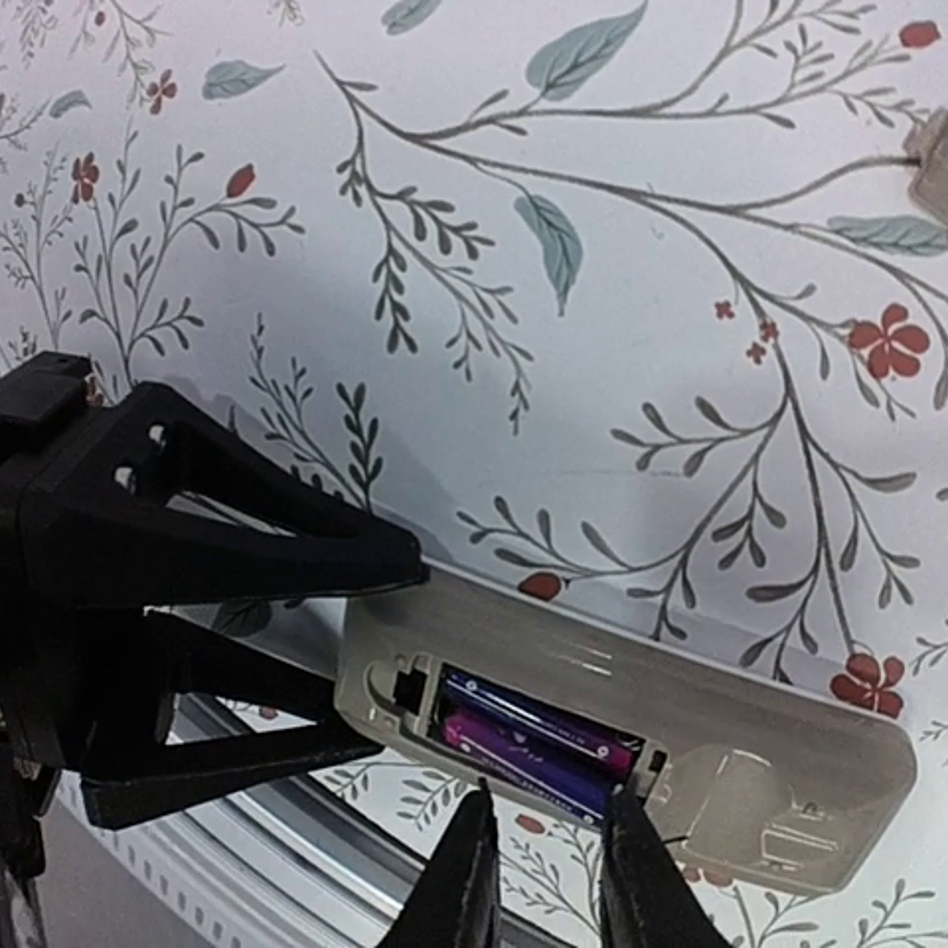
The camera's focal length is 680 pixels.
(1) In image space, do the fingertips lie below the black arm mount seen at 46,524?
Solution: yes
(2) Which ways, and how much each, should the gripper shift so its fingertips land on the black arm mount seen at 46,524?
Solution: left: 8.4 cm, up: 4.0 cm, forward: 1.8 cm
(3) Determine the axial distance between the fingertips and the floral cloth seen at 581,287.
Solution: 7.7 cm
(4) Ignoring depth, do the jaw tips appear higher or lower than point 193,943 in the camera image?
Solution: higher
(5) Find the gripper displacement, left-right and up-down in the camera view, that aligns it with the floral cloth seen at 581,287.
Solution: right: 0.8 cm, up: 6.3 cm
